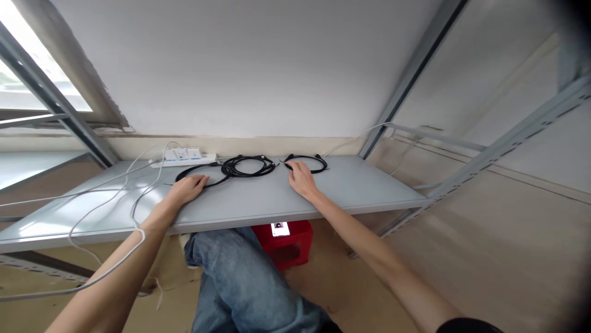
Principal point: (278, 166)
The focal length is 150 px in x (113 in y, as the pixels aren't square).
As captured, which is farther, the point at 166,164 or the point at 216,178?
the point at 166,164

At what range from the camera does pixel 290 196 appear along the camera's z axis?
1.435ft

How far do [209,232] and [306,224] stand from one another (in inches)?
16.55

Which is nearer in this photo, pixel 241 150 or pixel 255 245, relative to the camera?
pixel 255 245

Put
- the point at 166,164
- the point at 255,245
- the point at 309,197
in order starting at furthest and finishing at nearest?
the point at 166,164 > the point at 255,245 > the point at 309,197

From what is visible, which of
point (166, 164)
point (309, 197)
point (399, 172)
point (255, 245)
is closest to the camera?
point (309, 197)

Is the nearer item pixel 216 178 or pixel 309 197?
pixel 309 197

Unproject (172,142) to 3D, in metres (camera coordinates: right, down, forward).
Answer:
(-0.385, -0.115, 0.532)

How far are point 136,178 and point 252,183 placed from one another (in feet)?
1.296

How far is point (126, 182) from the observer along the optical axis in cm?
46.1

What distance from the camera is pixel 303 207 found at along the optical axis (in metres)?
0.406

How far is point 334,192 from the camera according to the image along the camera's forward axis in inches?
19.76

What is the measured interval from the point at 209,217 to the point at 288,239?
1.397 feet

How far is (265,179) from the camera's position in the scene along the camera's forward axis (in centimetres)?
51.9

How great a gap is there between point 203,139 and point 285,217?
504 mm

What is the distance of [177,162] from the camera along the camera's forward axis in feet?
1.877

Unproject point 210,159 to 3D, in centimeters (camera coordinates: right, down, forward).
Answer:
(-28.1, -3.7, 60.3)

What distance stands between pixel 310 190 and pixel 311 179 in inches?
1.65

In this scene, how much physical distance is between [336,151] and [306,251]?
71.3 cm

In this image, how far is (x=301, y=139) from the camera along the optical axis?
67.6 cm

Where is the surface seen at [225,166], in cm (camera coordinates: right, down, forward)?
(-20.8, 0.2, 57.5)

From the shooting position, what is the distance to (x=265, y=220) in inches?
14.76

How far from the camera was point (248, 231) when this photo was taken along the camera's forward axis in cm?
48.5
